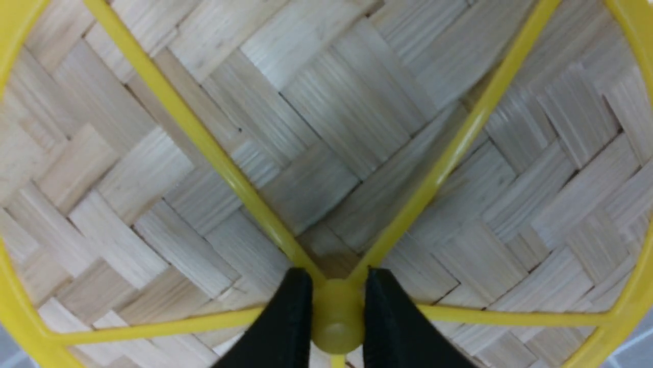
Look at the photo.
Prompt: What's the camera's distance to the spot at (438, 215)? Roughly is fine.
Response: 0.12m.

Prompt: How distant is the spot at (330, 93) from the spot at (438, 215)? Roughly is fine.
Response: 0.04m.

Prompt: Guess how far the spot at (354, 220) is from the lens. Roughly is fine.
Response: 0.12m.

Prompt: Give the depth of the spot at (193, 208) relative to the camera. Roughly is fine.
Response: 0.12m.

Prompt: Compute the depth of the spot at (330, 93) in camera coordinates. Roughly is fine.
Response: 0.11m.

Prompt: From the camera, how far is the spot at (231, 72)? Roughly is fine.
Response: 0.11m.

